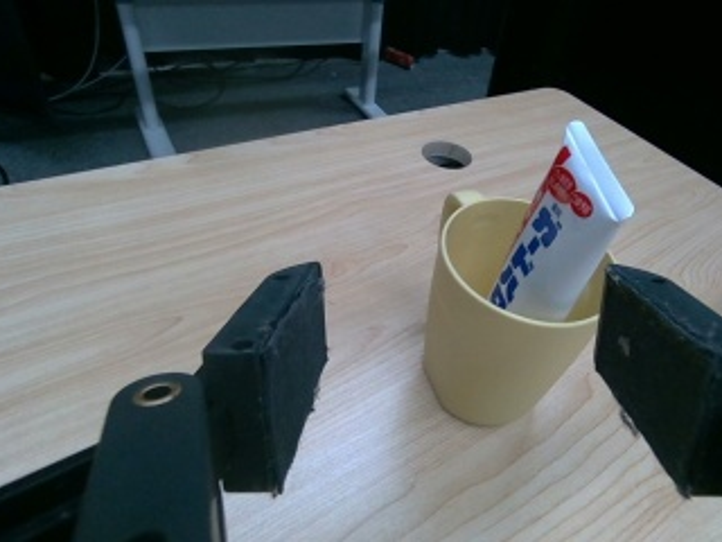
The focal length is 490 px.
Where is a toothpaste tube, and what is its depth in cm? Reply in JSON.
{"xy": [578, 208], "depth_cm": 18.0}
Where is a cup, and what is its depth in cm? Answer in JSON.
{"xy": [499, 355], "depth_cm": 22.0}
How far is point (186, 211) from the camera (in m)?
0.361
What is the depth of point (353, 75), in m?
1.966
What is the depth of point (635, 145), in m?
0.552
